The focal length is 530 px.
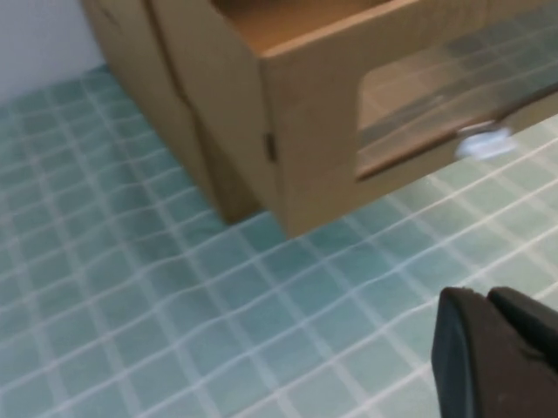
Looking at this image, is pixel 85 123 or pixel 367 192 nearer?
pixel 367 192

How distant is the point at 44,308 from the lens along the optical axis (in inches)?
17.48

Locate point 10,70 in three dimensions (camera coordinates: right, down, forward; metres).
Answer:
(-0.342, -0.183, 0.678)

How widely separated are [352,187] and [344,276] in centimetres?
14.1

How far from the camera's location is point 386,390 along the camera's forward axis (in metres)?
0.359

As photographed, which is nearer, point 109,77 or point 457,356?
point 457,356

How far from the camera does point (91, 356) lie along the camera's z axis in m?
0.407

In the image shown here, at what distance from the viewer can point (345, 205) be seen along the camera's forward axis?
1.021 feet

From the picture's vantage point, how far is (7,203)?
1.771 ft

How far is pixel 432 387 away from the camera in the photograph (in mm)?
356

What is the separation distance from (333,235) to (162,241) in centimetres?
15.3

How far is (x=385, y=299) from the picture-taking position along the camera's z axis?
0.408 m

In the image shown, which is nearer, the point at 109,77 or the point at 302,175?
the point at 302,175

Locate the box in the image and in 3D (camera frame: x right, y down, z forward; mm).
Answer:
(306, 131), at (12, -40, 252)

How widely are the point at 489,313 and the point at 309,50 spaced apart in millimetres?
147

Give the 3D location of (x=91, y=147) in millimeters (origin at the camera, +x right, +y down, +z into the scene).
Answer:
(-208, -73, 585)

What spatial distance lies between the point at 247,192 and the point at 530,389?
39.2cm

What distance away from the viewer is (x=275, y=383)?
0.372m
